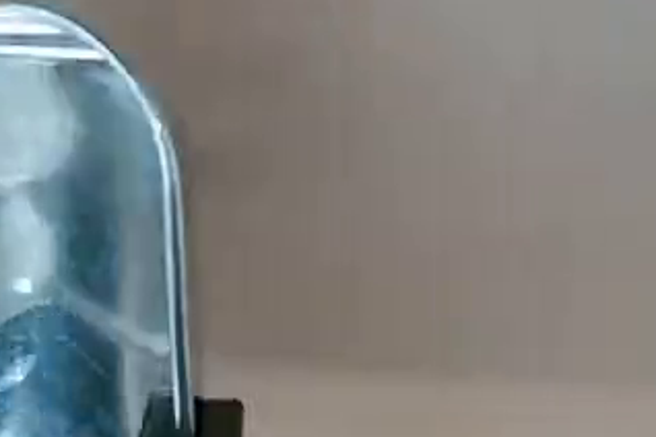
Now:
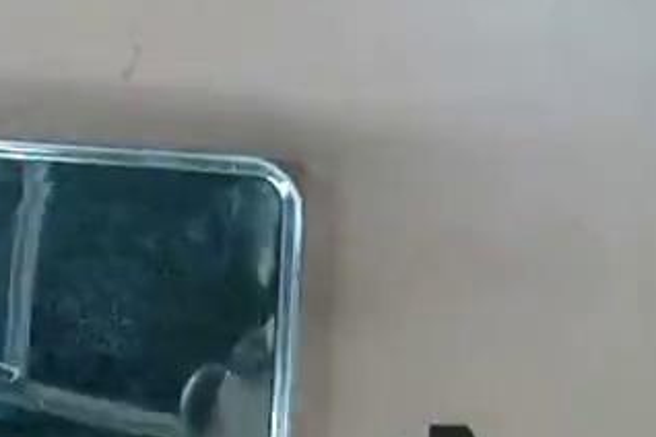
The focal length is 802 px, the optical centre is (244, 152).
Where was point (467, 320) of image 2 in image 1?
out of view
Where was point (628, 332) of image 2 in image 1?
out of view
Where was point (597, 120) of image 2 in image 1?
out of view
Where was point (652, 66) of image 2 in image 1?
out of view
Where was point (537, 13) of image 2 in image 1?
out of view
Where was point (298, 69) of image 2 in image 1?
out of view
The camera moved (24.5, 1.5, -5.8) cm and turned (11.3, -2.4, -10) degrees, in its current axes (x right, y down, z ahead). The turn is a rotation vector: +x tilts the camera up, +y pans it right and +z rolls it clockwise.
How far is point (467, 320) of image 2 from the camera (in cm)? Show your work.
In image 1: out of view, so can't triangulate
Depth by eye ≈ 42.6 cm
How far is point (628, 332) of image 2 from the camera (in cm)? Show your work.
In image 1: out of view, so can't triangulate
Depth by eye ≈ 41.1 cm
